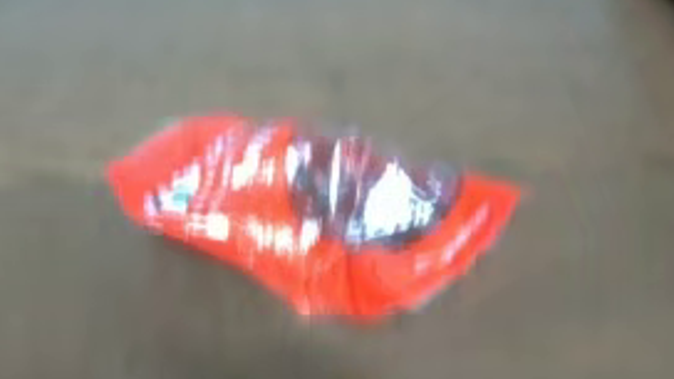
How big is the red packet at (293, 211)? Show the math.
Actual size ≈ 14.8 cm
Opposite edges: (125, 157), (467, 268)
Size in the image = √((467 - 125)² + (268 - 157)²) = 360 px
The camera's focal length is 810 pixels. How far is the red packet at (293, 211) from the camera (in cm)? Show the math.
Depth = focal length · actual size / size in the image = 810 · 14.8 / 360 = 33.3 cm
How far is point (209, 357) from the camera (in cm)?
32.2
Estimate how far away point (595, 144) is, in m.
0.399
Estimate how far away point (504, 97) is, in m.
0.424
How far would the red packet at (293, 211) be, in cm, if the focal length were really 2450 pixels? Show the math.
Depth = focal length · actual size / size in the image = 2450 · 14.8 / 360 = 100.7 cm
